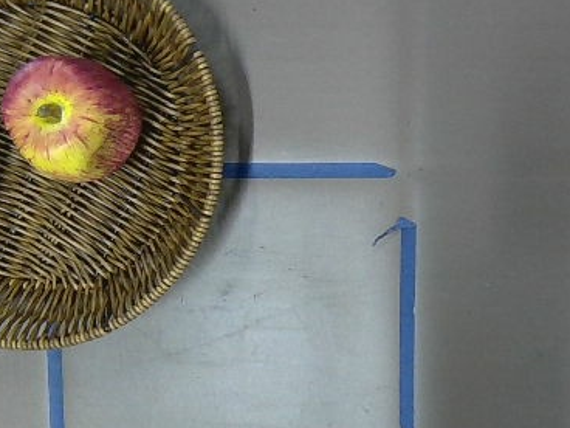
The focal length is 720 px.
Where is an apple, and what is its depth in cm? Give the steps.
Position in the image: (70, 113)
Edge pixels: (33, 166), (106, 68)
Apparent size = √((106 - 33)² + (166 - 68)²) = 122 px
Physical size ≈ 7.0 cm
Depth = focal length × physical size / apparent size = 720 × 7.0 / 122 = 41.3 cm
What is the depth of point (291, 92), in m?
0.454
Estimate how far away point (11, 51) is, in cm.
45.2
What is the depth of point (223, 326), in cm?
47.6
